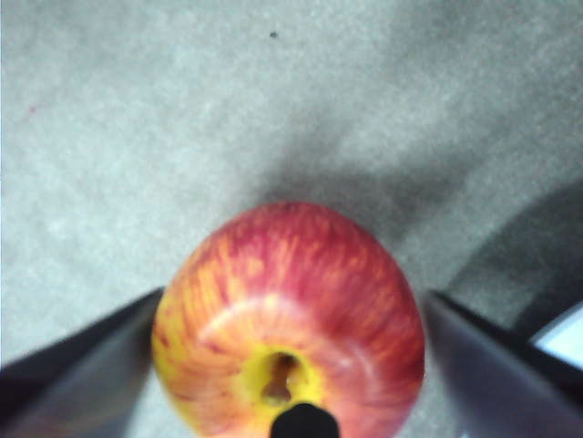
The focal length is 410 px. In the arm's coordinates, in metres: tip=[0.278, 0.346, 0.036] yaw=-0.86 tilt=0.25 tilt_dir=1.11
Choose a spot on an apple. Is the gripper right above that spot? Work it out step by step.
Apple: pixel (287, 319)
Spot straight below the gripper: (298, 297)
Error right in the image ~ 0.001 m
Error up in the image ~ 0.009 m (as if seen from straight overhead; perspective puts the point's pixel below the landing spot)
Image right, in the arm's axes = (cos(yaw), sin(yaw)) = (cos(-0.86), sin(-0.86)) = (0.652, -0.758)
Image up, in the arm's axes = (-sin(yaw), cos(yaw)) = (0.758, 0.652)
Move = error right * image right + error up * image up = 0.001 * (0.652, -0.758) + 0.009 * (0.758, 0.652) = (0.007, 0.005) m
Goal = tip + move = (0.278, 0.346) + (0.007, 0.005) = (0.285, 0.351) m
Length of the move = sqrt(0.007**2 + 0.005**2) = 0.009 m
Lined up (within 0.02 m)? 0.009 < 0.02, so yes
